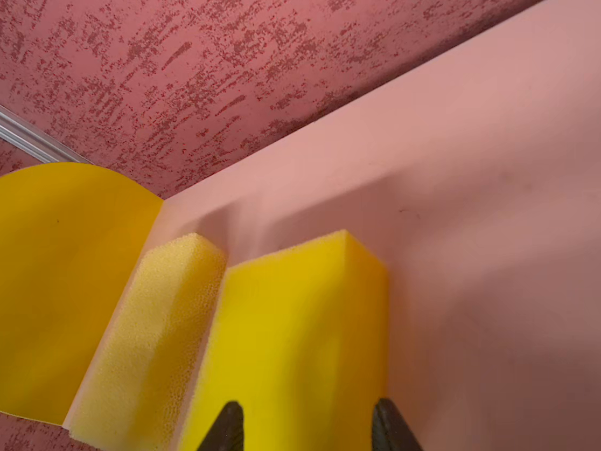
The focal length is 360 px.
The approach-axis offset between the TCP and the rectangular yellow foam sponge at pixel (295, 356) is 2.5 cm.
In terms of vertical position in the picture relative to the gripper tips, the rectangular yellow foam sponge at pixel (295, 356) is further up.
